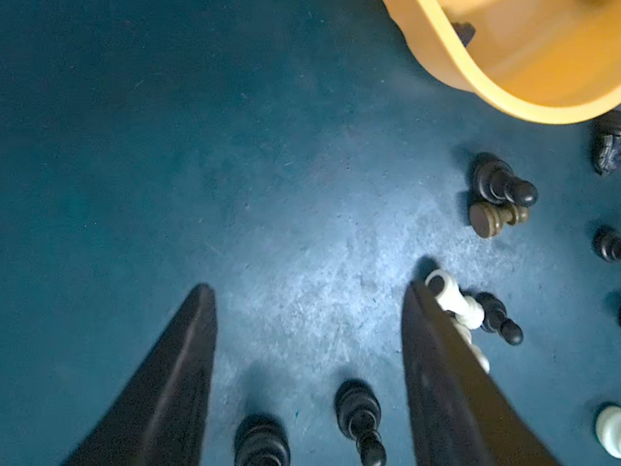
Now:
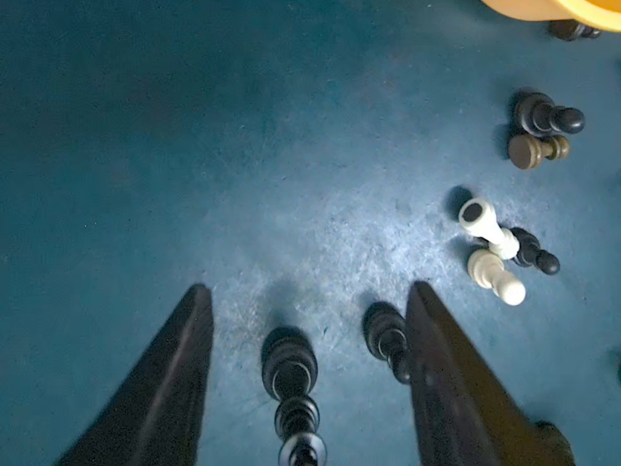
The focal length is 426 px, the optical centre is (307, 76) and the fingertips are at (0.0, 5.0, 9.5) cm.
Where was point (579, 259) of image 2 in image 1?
[546, 318]
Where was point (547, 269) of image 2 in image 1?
[511, 340]
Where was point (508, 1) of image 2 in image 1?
[454, 80]
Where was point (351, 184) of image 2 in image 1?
[314, 265]
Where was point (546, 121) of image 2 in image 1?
[502, 190]
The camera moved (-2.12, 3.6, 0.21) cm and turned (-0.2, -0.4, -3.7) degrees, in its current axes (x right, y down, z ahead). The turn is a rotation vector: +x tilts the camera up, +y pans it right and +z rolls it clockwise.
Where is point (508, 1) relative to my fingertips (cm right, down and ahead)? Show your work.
In image 1: (454, 80)
Lens distortion: small
With the camera's turn undone = (454, 80) rotated by (0.2, 0.4, 3.7) degrees = (457, 88)
Parallax in y = 88 − 1 = 87 px
Pixels from centre = 88 − 76 = 12 px
Depth = (focal length × move down − pixels from centre × move ahead) ÷ parallax = (426 × 3.6 − 12 × 0.21) ÷ 87 = (1533.6 − 2.52) ÷ 87 = 1531.08 ÷ 87 = 17.6 cm
Right of the camera ≈ 8.3 cm
Down from the camera ≈ -2.9 cm
From the fingertips = (right, down, depth) − fingertips = (8.3, -2.9, 17.6) − (0.0, 5.0, 9.5) = (8.3, -7.9, 8.1) cm
Is that point where the fingertips would close? no
